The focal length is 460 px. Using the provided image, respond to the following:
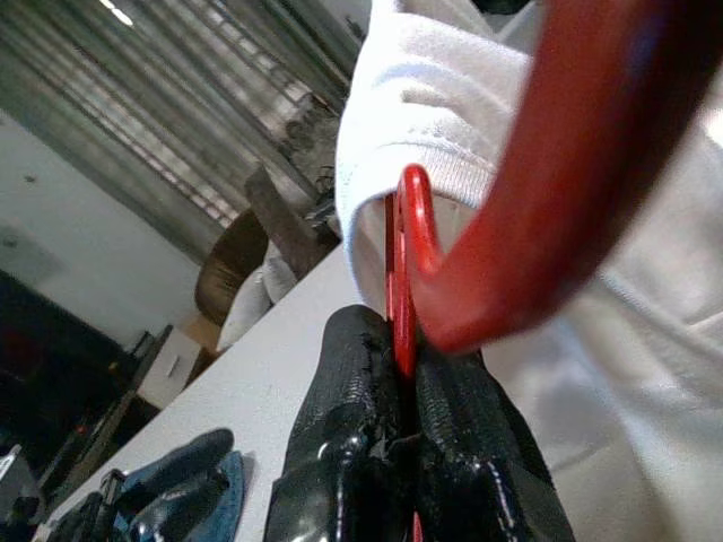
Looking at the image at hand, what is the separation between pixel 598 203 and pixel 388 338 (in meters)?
0.04

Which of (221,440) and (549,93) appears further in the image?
(221,440)

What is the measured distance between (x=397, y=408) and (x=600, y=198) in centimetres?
4.0

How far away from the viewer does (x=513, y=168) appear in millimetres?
63

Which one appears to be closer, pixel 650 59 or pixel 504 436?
pixel 650 59

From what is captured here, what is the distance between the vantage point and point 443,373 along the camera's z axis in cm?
7.0

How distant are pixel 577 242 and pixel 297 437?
45 millimetres

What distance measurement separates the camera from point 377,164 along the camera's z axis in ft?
0.34

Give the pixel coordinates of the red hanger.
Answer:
(398,294)

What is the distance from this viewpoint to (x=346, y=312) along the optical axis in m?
0.08

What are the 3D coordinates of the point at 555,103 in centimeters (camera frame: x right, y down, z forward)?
(2.0, -1.7, 4.7)

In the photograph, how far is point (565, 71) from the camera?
0.135 ft

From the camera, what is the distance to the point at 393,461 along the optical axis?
0.06 meters

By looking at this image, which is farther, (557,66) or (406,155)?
(406,155)

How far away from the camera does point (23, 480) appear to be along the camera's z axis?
257 mm

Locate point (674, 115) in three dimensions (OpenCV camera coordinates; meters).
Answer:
(0.027, -0.013, 0.039)

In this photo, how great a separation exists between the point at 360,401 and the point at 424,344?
0.66 inches

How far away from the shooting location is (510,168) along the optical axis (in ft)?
0.21
